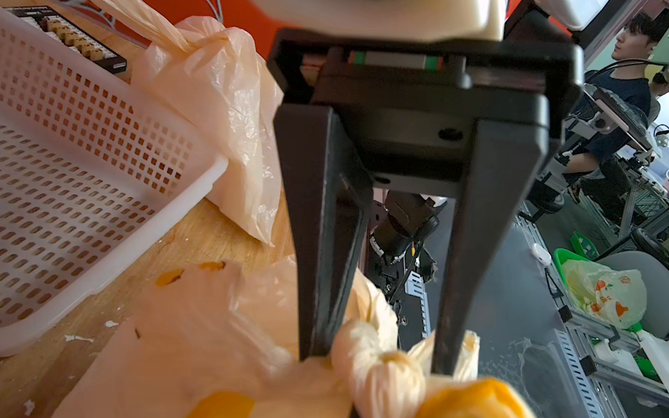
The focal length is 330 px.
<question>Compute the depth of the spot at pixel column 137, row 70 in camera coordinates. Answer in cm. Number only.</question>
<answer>42.8</answer>
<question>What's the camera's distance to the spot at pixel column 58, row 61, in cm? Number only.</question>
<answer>42.5</answer>
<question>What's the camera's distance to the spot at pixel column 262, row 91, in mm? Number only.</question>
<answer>429</answer>
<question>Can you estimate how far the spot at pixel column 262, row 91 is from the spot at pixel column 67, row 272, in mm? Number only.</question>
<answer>262</answer>
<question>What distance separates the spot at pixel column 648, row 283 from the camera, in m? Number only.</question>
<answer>0.954</answer>
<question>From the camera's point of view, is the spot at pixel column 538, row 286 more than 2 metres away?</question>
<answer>Nope.</answer>
